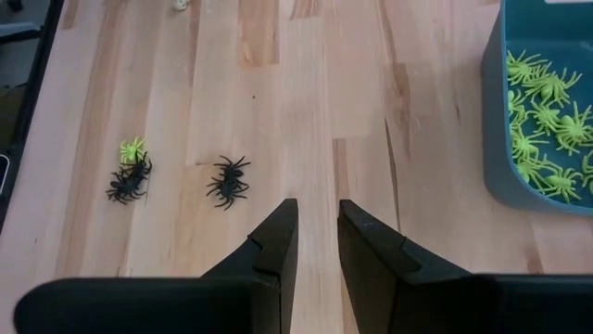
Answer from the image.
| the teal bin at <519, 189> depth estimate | 0.164 m |
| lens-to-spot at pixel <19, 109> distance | 0.326 m |
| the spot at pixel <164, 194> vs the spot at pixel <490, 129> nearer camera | the spot at pixel <490, 129> |
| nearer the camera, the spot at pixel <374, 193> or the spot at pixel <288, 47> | the spot at pixel <374, 193> |
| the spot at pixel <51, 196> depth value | 0.284 m |
